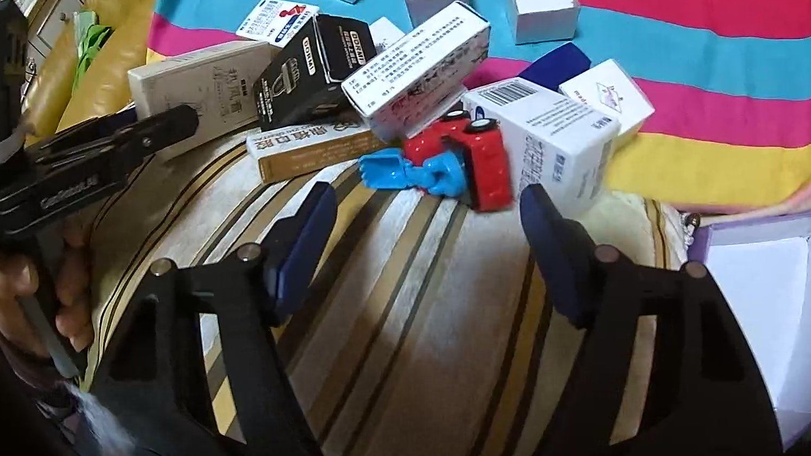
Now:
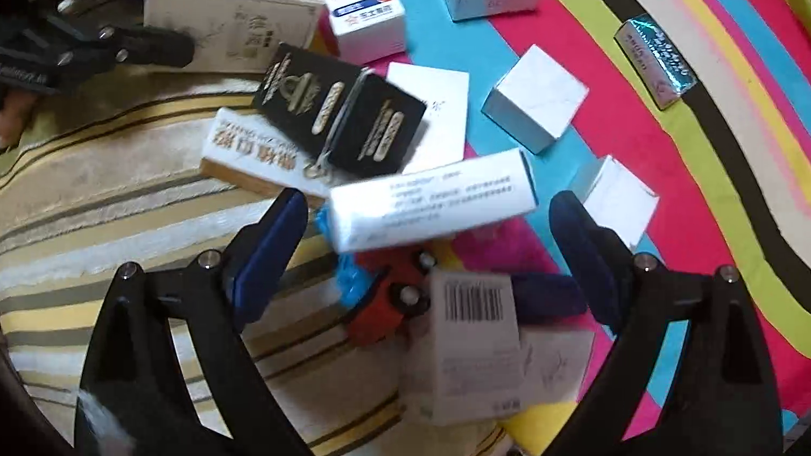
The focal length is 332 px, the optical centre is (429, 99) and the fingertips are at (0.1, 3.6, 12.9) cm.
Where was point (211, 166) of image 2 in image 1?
[270, 165]
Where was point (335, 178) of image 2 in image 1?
[357, 124]
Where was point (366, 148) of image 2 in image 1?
[350, 59]
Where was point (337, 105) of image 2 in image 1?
[313, 46]
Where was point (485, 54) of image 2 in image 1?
[386, 1]
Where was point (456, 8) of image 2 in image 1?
out of view
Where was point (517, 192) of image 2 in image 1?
[468, 20]
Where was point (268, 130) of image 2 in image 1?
[290, 128]
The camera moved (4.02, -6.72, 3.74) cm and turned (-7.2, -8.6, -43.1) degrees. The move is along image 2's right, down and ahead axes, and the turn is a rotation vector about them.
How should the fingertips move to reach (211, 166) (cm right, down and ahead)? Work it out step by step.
Same point in image 1: (270, 165)
Lens distortion: too large to triangulate
Depth by eye ≈ 11.5 cm
Right of the camera ≈ -9.2 cm
Down from the camera ≈ 2.8 cm
From the fingertips = (right, down, depth) - fingertips = (-9.2, 2.8, 11.5) - (0.1, 3.6, 12.9) = (-9.3, -0.8, -1.4) cm
Between the fingers? no
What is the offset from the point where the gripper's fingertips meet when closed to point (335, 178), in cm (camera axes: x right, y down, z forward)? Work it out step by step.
Same point in image 1: (357, 124)
Lens distortion: small
Corrected for the turn = (357, 124) rotated by (7.2, 8.6, 43.1) degrees = (420, 48)
Parallax in y = 48 - 178 = -130 px
Pixels from centre = 48 - 99 = -51 px
Depth = (focal length · move down - pixels from centre · move ahead) / parallax = (332 · (-6.72) - (-51) · 3.74) / (-130) = (-2231.04 - (-190.74)) / (-130) = -2040.3 / (-130) = 15.7 cm
Right of the camera ≈ -4.7 cm
Down from the camera ≈ 3.9 cm
From the fingertips = (right, down, depth) - fingertips = (-4.7, 3.9, 15.7) - (0.1, 3.6, 12.9) = (-4.8, 0.3, 2.8) cm
Between the fingers? no
